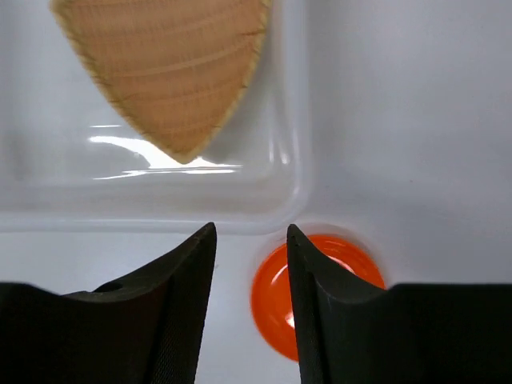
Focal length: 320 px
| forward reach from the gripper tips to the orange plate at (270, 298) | 5.9 cm |
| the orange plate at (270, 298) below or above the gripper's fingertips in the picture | Below |
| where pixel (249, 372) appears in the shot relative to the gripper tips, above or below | Below |
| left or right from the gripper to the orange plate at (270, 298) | Right |
